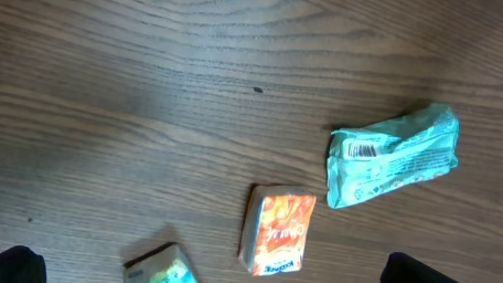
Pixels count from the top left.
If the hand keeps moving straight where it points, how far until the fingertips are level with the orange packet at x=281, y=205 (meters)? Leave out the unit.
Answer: 0.173
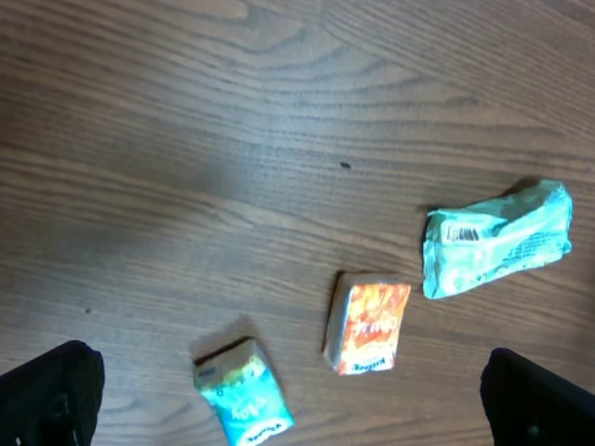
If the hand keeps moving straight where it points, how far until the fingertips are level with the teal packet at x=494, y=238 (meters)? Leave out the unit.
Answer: 0.202
